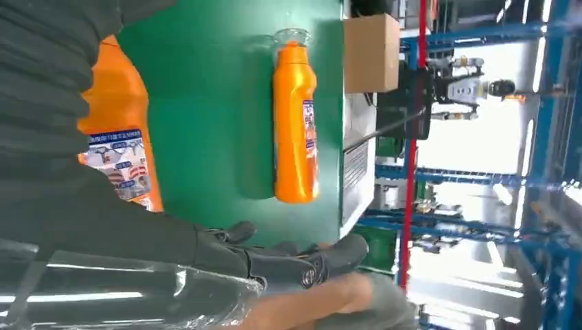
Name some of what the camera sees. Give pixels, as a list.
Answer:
- orange bottle [120, 144]

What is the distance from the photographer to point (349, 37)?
0.85m

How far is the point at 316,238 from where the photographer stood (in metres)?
0.75

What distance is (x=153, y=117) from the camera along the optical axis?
0.999 ft

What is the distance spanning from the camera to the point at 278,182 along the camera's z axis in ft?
1.70
